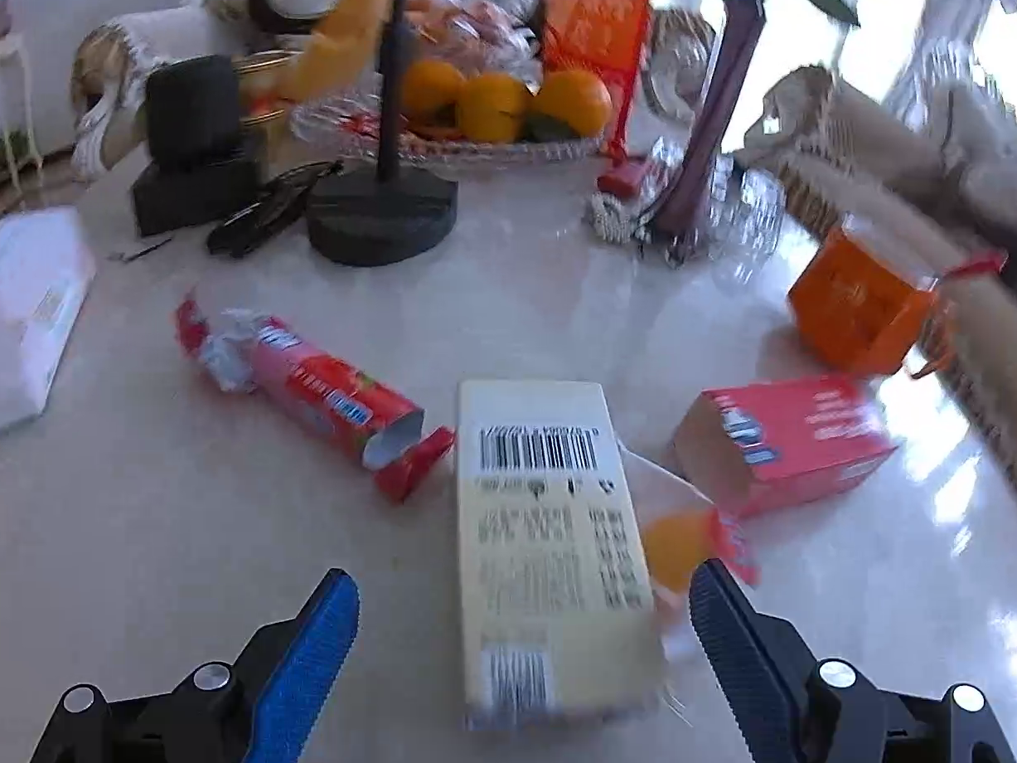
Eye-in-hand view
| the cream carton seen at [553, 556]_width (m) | 0.05 |
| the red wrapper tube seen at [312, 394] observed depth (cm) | 17 |
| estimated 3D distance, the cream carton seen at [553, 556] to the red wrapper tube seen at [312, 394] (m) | 0.11 |
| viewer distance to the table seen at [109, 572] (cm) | 13 |
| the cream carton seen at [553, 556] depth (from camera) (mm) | 117 |
